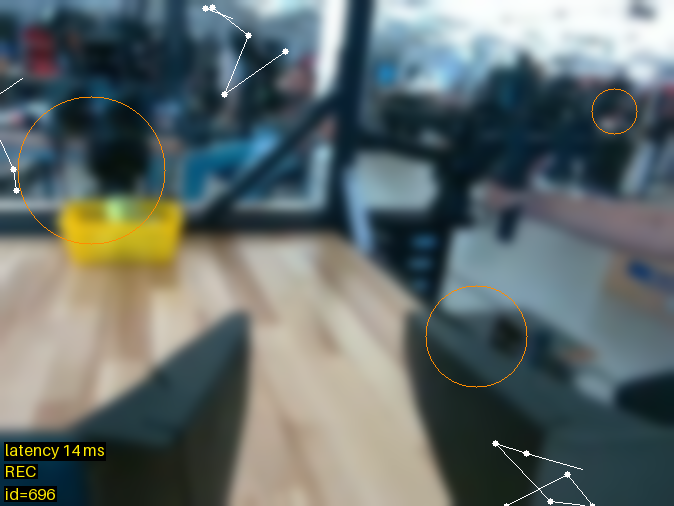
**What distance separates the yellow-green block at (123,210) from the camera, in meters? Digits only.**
0.603

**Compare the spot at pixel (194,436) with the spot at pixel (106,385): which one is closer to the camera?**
spot at pixel (194,436)

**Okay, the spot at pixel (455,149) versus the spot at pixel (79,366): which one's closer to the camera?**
spot at pixel (79,366)

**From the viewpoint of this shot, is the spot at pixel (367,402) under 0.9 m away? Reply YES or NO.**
YES.

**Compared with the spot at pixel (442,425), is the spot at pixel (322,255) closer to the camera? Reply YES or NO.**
NO.

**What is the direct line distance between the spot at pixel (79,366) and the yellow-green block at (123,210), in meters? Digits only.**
0.271

